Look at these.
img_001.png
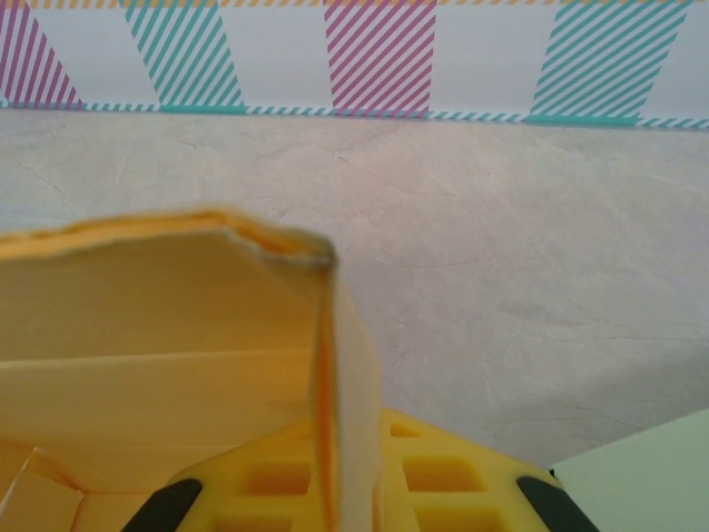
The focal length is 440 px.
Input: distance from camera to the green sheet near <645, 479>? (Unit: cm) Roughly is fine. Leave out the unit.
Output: 15
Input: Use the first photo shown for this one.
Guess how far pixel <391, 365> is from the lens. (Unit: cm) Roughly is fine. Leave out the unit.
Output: 23
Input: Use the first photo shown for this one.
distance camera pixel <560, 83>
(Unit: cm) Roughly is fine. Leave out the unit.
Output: 36
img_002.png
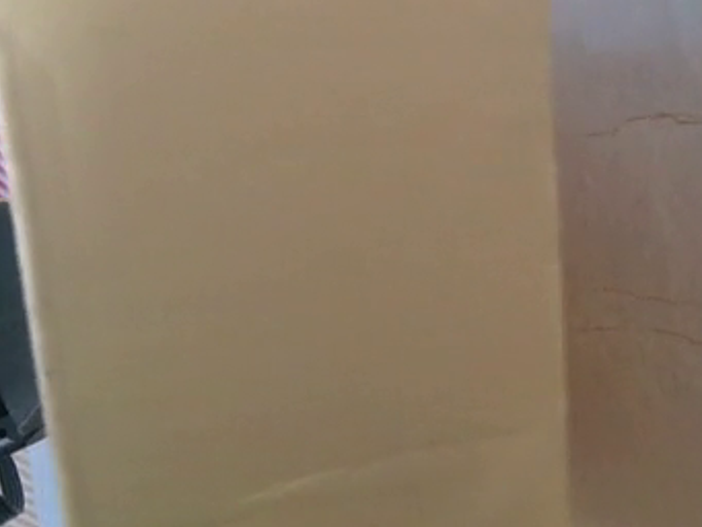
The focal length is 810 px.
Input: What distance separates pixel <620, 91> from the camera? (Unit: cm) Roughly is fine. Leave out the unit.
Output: 12
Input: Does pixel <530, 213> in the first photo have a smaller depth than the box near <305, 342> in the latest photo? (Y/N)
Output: N
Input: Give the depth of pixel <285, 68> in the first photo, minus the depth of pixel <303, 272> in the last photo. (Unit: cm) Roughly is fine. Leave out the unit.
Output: 32
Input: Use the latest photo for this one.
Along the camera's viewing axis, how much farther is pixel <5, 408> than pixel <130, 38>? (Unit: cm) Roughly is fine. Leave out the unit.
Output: 17
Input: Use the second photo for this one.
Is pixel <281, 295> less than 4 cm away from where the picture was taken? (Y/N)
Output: N
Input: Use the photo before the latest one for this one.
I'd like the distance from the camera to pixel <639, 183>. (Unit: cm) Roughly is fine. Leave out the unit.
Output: 30
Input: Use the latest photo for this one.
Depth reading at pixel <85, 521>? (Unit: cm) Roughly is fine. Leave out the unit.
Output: 6
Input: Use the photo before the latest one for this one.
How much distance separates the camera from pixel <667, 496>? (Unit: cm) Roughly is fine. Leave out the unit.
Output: 15
